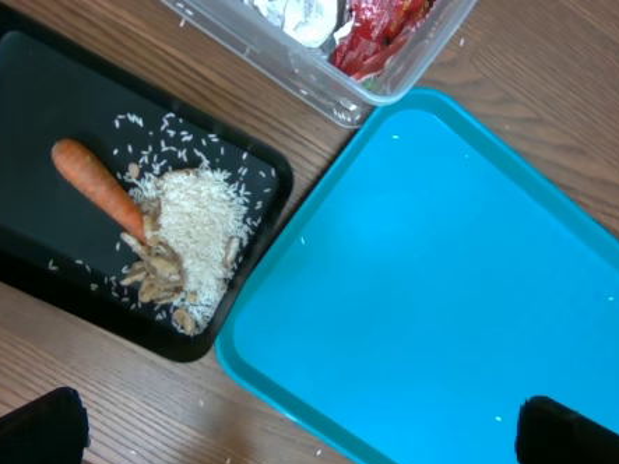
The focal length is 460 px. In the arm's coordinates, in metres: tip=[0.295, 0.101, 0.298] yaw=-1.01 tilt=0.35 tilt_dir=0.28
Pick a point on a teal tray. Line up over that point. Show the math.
Teal tray: pixel (446, 299)
Going straight down, the gripper lands at: (267, 250)
Gap right in the image ≈ 0.162 m
Gap up in the image ≈ -0.046 m
Image right, in the arm's axes = (cos(yaw), sin(yaw)) = (cos(-1.01), sin(-1.01)) = (0.532, -0.847)
Image up, in the arm's axes = (-sin(yaw), cos(yaw)) = (0.847, 0.532)
Move = gap right × image right + gap up × image up = 0.162 × (0.532, -0.847) + (-0.046) × (0.847, 0.532) = (0.047, -0.162) m
Goal = tip + move = (0.295, 0.101) + (0.047, -0.162) = (0.342, -0.061) m
Length of the move = √(0.047² + (-0.162)²) = 0.169 m
Lined up already (within 0.02 m)? 0.169 ≥ 0.02, so no
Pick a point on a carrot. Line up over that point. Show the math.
Carrot: pixel (80, 167)
Going straight down, the gripper lands at: (267, 250)
Gap right in the image ≈ -0.142 m
Gap up in the image ≈ 0.067 m
Image right, in the arm's axes = (cos(yaw), sin(yaw)) = (cos(-1.01), sin(-1.01)) = (0.532, -0.847)
Image up, in the arm's axes = (-sin(yaw), cos(yaw)) = (0.847, 0.532)
Move = gap right × image right + gap up × image up = -0.142 × (0.532, -0.847) + 0.067 × (0.847, 0.532) = (-0.019, 0.156) m
Goal = tip + move = (0.295, 0.101) + (-0.019, 0.156) = (0.276, 0.257) m
Length of the move = √((-0.019)² + 0.156²) = 0.157 m
Lined up already (within 0.02 m)? 0.157 ≥ 0.02, so no
